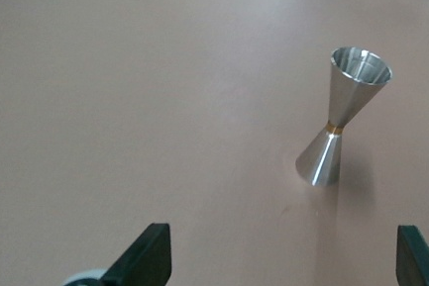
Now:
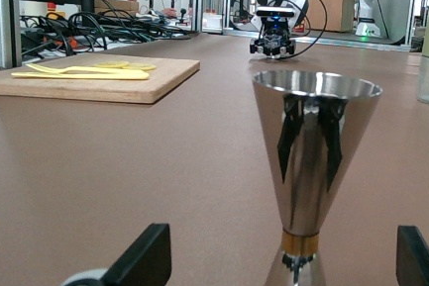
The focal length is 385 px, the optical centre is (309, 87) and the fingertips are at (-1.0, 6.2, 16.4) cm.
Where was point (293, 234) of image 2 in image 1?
[332, 124]
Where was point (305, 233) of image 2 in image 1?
[338, 124]
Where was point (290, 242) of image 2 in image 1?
[330, 128]
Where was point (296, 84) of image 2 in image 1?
[349, 66]
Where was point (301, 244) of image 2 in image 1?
[335, 130]
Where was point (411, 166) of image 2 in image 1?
[413, 76]
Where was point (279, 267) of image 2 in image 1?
[322, 136]
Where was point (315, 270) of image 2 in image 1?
[338, 142]
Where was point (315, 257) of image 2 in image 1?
[340, 136]
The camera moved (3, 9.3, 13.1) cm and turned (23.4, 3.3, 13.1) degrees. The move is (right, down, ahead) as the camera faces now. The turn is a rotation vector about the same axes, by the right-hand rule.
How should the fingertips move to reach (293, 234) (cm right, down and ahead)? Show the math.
In image 1: (332, 124)
Lens distortion: small
Without the rotation = (332, 124) rotated by (-23.4, -3.3, -13.1) degrees = (340, 293)
Shift in y = 293 - 234 = 59 px
Pixels from centre = 293 - 87 = 206 px
Depth = (focal length * move down - pixels from centre * move ahead) / shift = (385 * 9.3 - 206 * 13.1) / 59 = (3580.5 - 2698.6) / 59 = 881.9 / 59 = 14.9 cm
Right of the camera = (x - centre x) * depth / focal length = (293 - 309) * 14.9 / 385 = -0.6 cm
Down from the camera = (y - centre y) * depth / focal length = (234 - 87) * 14.9 / 385 = 5.7 cm
From the fingertips = (right, down, depth) - fingertips = (-0.6, 5.7, 14.9) - (-1.0, 6.2, 16.4) = (0.4, -0.5, -1.5) cm
Between the fingers? yes
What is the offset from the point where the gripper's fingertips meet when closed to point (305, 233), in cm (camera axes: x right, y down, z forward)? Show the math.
In image 1: (338, 124)
Lens distortion: small
Without the rotation = (338, 124) rotated by (-23.4, -3.3, -13.1) degrees = (346, 291)
Shift in y = 291 - 233 = 58 px
Pixels from centre = 291 - 87 = 204 px
Depth = (focal length * move down - pixels from centre * move ahead) / shift = (385 * 9.3 - 204 * 13.1) / 58 = (3580.5 - 2672.4) / 58 = 908.1 / 58 = 15.7 cm
Right of the camera = (x - centre x) * depth / focal length = (305 - 309) * 15.7 / 385 = -0.2 cm
Down from the camera = (y - centre y) * depth / focal length = (233 - 87) * 15.7 / 385 = 6.0 cm
From the fingertips = (right, down, depth) - fingertips = (-0.2, 6.0, 15.7) - (-1.0, 6.2, 16.4) = (0.8, -0.2, -0.7) cm
Between the fingers? yes
